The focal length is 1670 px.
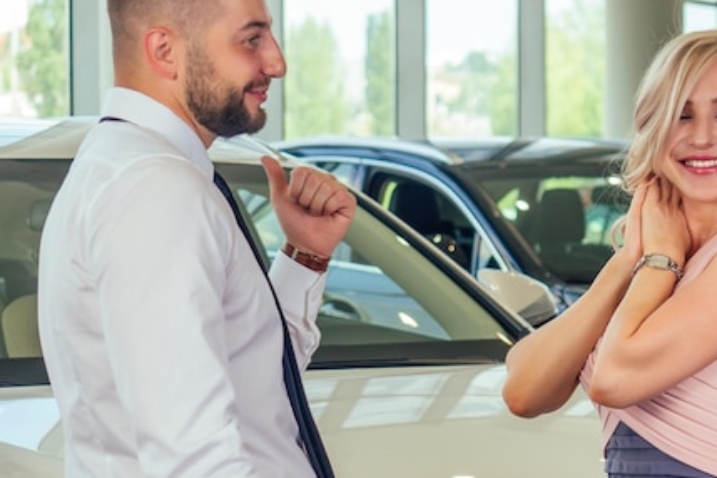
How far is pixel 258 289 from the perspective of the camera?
196 centimetres

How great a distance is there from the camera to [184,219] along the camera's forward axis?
184 cm

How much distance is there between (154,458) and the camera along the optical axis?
1.79 m

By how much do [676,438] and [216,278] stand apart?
30.4 inches

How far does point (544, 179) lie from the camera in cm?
665

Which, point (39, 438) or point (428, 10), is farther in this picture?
point (428, 10)

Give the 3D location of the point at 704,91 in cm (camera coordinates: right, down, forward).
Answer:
(50, -22, 242)

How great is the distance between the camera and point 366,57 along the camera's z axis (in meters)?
17.2

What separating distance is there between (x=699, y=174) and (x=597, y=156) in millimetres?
4482

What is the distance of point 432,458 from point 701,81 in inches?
32.0

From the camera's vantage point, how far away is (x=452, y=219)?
21.3 feet

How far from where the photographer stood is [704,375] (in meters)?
2.30

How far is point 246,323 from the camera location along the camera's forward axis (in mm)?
1953

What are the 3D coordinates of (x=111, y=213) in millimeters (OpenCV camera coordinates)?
(-271, -28, 1845)

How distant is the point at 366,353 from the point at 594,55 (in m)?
17.2

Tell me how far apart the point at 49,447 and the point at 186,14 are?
1.04 meters

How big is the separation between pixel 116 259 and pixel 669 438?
88 cm

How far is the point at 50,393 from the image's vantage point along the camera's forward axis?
3158 mm

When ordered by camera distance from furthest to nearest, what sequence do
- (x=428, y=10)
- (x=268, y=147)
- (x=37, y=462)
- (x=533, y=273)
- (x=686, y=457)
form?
(x=428, y=10) → (x=533, y=273) → (x=268, y=147) → (x=37, y=462) → (x=686, y=457)

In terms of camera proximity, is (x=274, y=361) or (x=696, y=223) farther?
(x=696, y=223)

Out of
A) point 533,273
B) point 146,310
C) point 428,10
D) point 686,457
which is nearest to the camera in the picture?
point 146,310

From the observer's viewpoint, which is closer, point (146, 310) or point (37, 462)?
point (146, 310)

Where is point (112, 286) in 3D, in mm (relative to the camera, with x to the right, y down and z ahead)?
(-265, 52, 1822)
